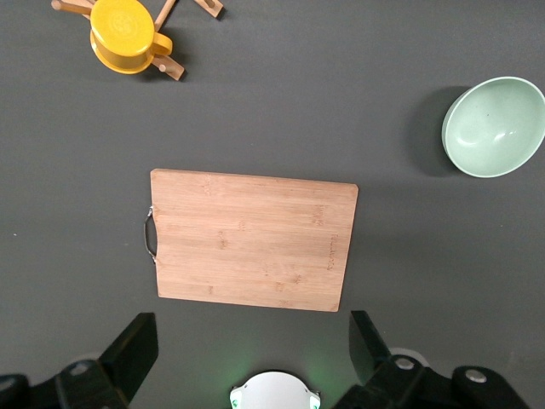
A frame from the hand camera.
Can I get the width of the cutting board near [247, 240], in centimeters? 32.6 cm.
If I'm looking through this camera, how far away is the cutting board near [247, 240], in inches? 21.9 in.
